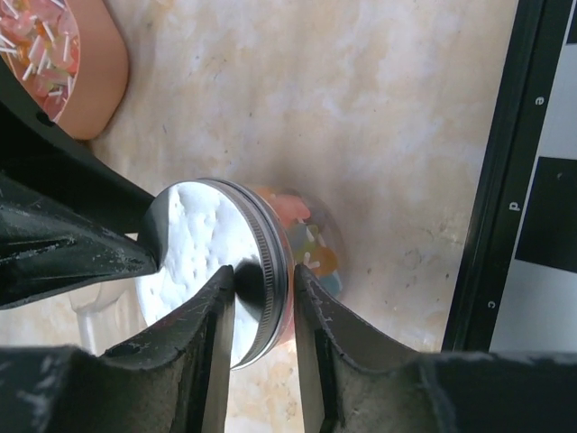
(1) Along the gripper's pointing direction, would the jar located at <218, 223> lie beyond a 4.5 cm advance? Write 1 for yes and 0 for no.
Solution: 0
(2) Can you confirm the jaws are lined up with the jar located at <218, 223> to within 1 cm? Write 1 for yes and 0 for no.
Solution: 0
